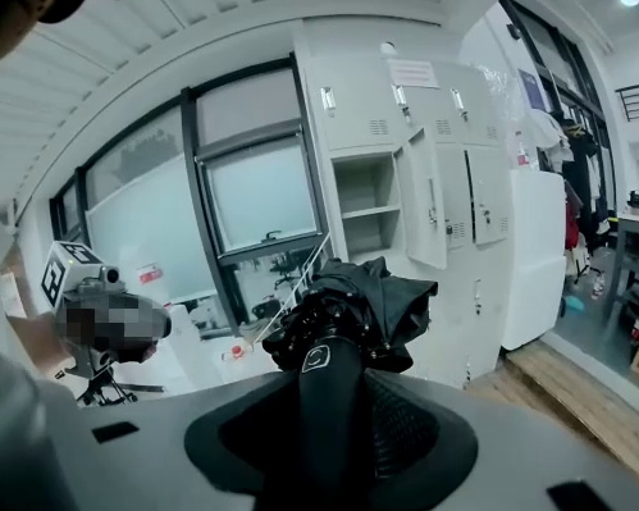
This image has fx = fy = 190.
Operator: Determine whether point <247, 348> is positioned farther from the camera than point <197, 206>. True or false?
Robot: False.
Operator: how much further back is point <228, 202> compared to point <464, 181>
Give it in m. Roughly is fine. Digits only.
Robot: 0.8
Operator: How much distance separates the camera from point <236, 264>, in m? Roughly is fine. Digits only.
Robot: 1.6
Operator: From the camera, how far is point <264, 331>, in m? Roughly is fine. Digits only.
Robot: 1.4
Operator: Camera distance of point <265, 213>, in m? Roughly is fine. Digits only.
Robot: 1.5
Operator: dist point <236, 264> to point <247, 348>, in m? Roughly is fine. Digits only.
Robot: 0.7
